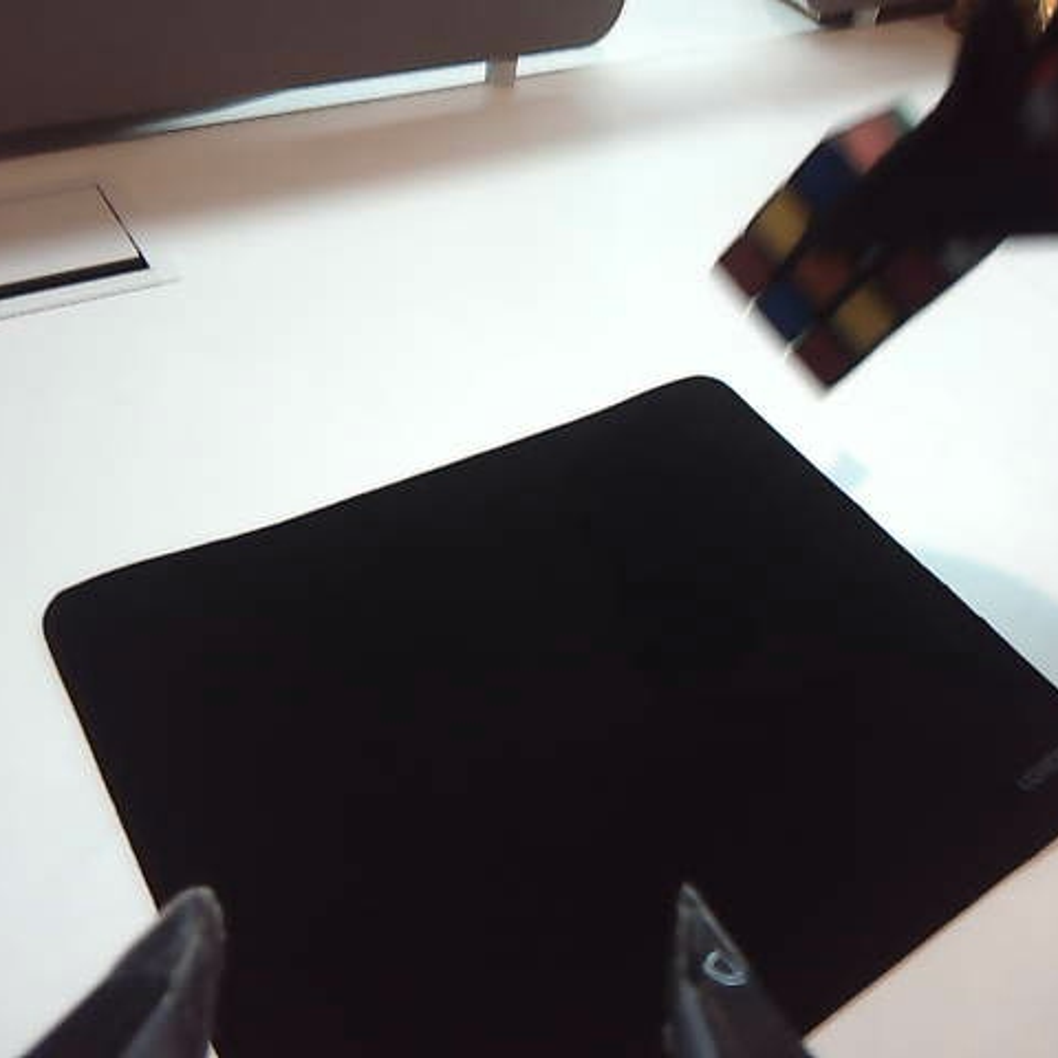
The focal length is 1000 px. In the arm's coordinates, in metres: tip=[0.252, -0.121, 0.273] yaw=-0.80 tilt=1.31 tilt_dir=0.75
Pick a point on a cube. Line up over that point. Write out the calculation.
Cube: at (834, 252)
Where the gripper would land: below the picture
Offset right in the picture ≈ 0.103 m
Offset up in the picture ≈ 0.247 m
Picture right, in the arm's axes = (cos(yaw), sin(yaw)) = (cos(-0.80), sin(-0.80)) = (0.697, -0.717)
Picture up, in the arm's axes = (-sin(yaw), cos(yaw)) = (0.717, 0.697)
Move = offset right * picture right + offset up * picture up = 0.103 * (0.697, -0.717) + 0.247 * (0.717, 0.697) = (0.249, 0.098) m
Target = tip + move = (0.252, -0.121) + (0.249, 0.098) = (0.501, -0.023) m
Distance to move = sqrt(0.249^2 + 0.098^2) = 0.268 m
Lined up before moving (within 0.02 m)? 0.268 >= 0.02, so no
